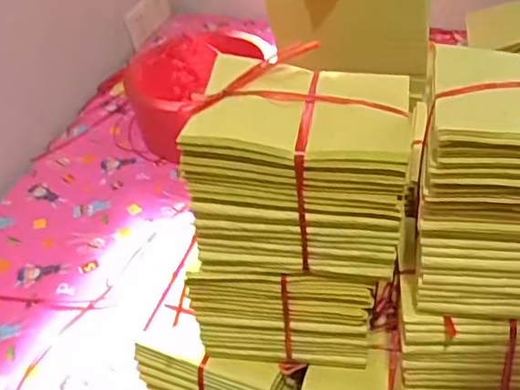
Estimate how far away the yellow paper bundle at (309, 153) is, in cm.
47.7
